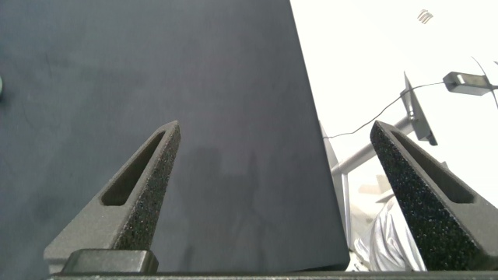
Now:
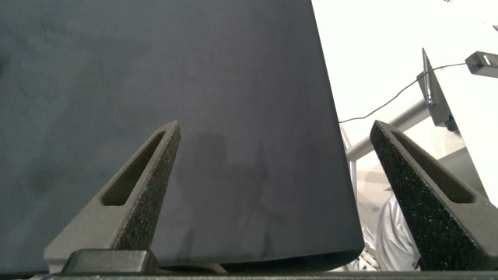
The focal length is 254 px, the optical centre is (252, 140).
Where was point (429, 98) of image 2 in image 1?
[412, 114]
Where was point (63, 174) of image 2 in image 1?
[66, 200]
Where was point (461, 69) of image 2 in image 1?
[438, 88]
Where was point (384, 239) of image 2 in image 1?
[376, 253]
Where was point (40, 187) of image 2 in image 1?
[45, 213]
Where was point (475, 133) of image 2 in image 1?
[453, 148]
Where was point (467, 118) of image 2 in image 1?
[445, 134]
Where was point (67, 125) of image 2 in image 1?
[69, 153]
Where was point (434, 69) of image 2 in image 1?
[414, 88]
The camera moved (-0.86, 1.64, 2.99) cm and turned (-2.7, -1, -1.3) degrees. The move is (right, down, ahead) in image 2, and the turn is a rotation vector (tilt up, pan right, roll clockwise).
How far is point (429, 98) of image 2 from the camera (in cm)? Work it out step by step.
In image 1: (412, 114)
Lens distortion: small
Without the rotation = (412, 114) rotated by (2.7, 1, 1.3) degrees = (420, 105)
Parallax in x = 420 - 429 = -9 px, too small to triangulate
Depth: about 66.0 cm
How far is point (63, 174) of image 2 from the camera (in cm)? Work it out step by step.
In image 1: (66, 200)
Lens distortion: small
Without the rotation = (66, 200) rotated by (2.7, 1, 1.3) degrees = (73, 183)
Parallax in x = 73 - 63 = 10 px
Pixels from centre = 73 - 252 = -179 px
Depth = (focal length * move right - pixels from centre * move ahead) / parallax = (254 * (-0.86) - (-179) * 2.99) / 10 = (-218.44 - (-535.21)) / 10 = 316.77 / 10 = 31.7 cm
